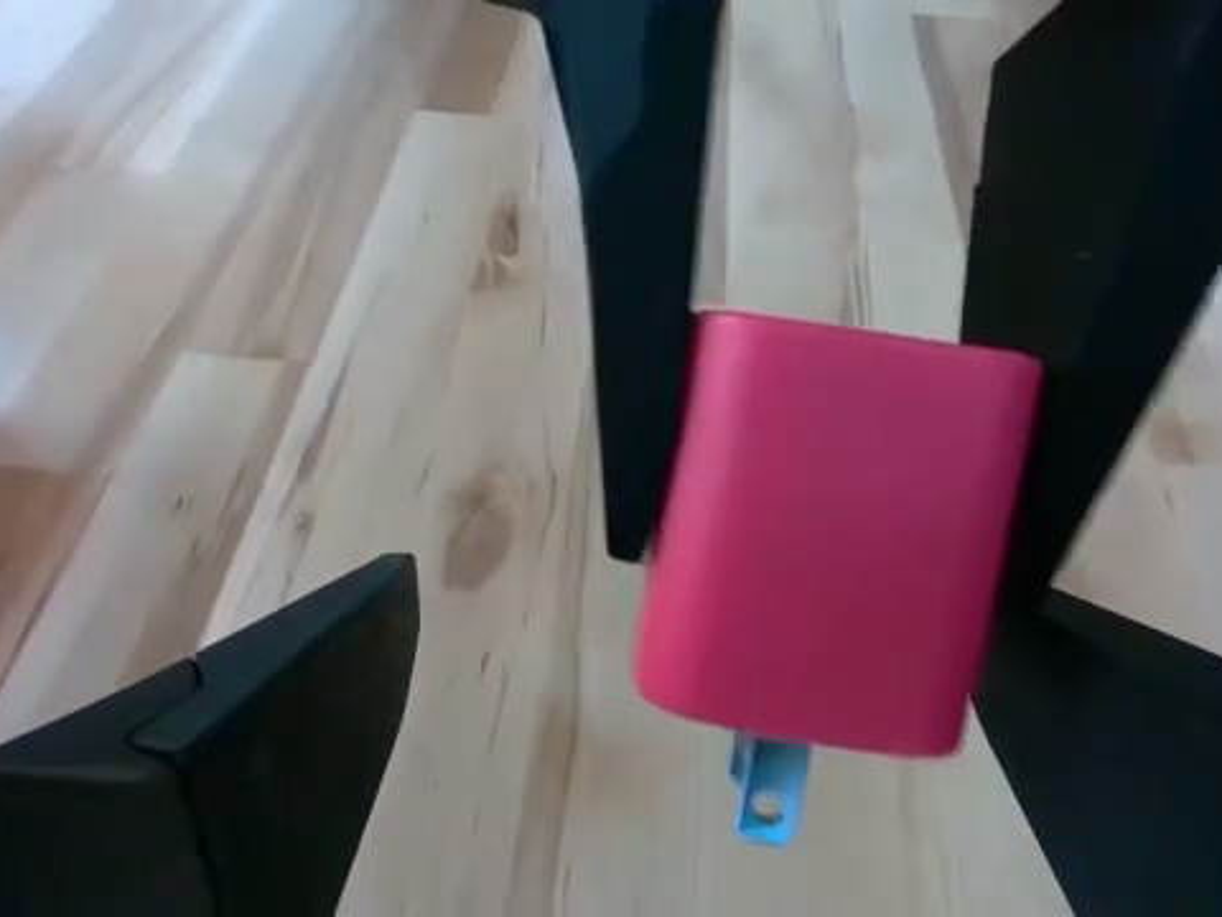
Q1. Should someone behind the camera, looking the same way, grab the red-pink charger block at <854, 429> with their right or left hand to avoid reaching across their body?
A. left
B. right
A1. B.

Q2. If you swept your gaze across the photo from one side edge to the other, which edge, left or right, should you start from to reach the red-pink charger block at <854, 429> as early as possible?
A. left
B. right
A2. B.

